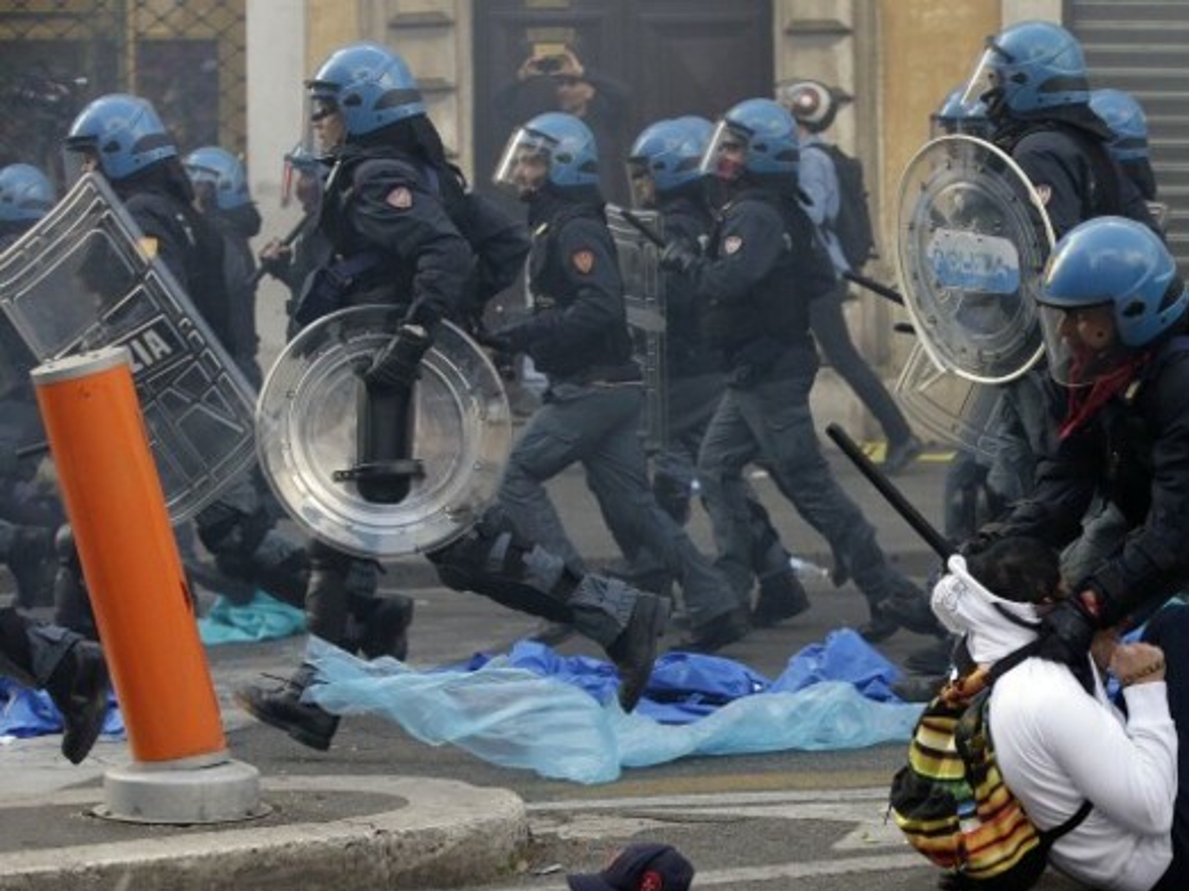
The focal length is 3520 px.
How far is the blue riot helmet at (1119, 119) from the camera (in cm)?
1246.9
